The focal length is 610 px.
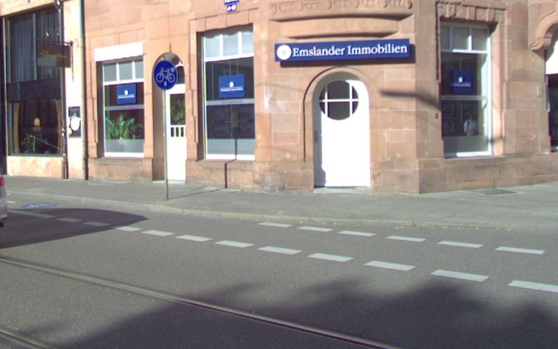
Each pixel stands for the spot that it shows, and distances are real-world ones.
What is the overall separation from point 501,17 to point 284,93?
5.21 metres

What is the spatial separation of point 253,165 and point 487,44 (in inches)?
232

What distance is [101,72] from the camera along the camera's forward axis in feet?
51.6

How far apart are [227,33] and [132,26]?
276 cm

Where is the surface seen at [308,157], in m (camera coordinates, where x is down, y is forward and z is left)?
(-0.36, 12.77, -0.58)

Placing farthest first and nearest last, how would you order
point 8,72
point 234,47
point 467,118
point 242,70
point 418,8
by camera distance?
point 8,72 → point 467,118 → point 242,70 → point 234,47 → point 418,8

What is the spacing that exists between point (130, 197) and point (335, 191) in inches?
165

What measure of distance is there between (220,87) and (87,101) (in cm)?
437

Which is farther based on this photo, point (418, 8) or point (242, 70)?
point (242, 70)

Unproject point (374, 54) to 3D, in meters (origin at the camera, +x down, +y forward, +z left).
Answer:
(-2.32, 12.37, -1.85)

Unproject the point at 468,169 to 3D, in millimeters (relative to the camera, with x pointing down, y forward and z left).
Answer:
(-122, 13546, -3904)

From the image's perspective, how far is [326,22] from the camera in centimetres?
1226

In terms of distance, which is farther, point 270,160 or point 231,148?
point 231,148

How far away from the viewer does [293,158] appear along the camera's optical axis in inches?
501

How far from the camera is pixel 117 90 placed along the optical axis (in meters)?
15.5

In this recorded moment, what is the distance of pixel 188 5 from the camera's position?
44.7 feet

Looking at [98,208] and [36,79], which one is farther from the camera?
[36,79]

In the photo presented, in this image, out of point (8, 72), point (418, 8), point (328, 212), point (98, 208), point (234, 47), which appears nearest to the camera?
point (328, 212)

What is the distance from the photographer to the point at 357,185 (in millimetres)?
13102

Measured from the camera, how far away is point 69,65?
15.9 m

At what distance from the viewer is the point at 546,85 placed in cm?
1490

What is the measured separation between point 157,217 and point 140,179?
4621 mm

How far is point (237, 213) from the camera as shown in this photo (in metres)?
10.4
